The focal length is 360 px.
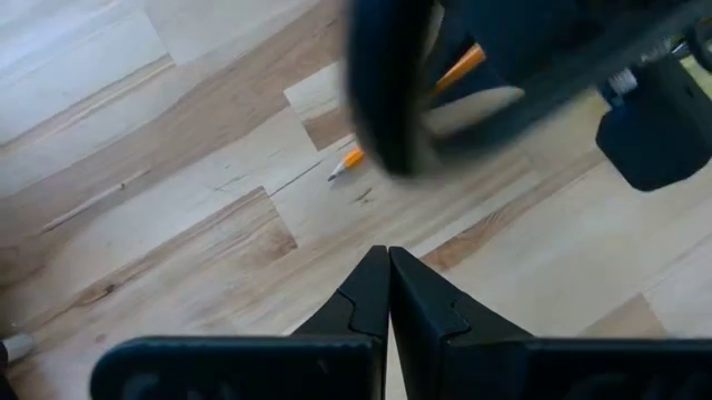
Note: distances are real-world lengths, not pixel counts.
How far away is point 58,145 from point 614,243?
13.71 inches

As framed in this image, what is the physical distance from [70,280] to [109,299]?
25 millimetres

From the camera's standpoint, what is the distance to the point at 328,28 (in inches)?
8.83

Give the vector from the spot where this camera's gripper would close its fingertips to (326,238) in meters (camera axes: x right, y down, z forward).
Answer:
(-0.030, 0.002, 0.109)

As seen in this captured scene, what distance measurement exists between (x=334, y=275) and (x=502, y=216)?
11.1 centimetres

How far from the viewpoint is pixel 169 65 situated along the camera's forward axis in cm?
21.7

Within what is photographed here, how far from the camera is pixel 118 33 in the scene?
0.215m

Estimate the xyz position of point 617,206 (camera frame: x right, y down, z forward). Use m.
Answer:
(0.168, 0.002, 0.232)

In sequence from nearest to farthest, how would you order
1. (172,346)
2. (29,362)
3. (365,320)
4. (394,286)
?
(172,346) → (365,320) → (394,286) → (29,362)

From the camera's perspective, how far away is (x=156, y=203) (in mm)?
212

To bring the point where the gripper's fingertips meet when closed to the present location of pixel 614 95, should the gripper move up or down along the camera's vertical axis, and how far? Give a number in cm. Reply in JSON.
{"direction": "up", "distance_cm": 6.5}

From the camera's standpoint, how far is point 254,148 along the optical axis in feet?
0.715

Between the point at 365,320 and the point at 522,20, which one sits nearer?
the point at 365,320

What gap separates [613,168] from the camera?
0.233 m

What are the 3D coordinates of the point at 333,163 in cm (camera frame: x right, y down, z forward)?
(-1.6, -2.4, 22.1)

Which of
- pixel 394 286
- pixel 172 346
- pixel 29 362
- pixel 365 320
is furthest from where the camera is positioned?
pixel 29 362

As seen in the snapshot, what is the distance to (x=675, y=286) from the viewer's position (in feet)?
0.760

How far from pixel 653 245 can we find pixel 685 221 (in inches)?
1.09

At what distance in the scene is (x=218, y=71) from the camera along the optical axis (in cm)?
21.8

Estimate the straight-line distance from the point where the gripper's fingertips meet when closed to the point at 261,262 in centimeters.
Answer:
12.7

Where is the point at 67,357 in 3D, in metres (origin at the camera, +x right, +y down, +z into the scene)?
(-0.168, 0.089, 0.205)

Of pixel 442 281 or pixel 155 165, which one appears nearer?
pixel 442 281

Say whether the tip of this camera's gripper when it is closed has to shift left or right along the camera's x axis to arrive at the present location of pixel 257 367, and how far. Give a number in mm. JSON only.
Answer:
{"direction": "left", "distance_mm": 20}

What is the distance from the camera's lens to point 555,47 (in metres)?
0.102

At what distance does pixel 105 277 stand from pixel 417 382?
0.210 meters

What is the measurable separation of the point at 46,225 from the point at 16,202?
2.1 centimetres

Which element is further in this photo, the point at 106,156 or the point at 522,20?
the point at 106,156
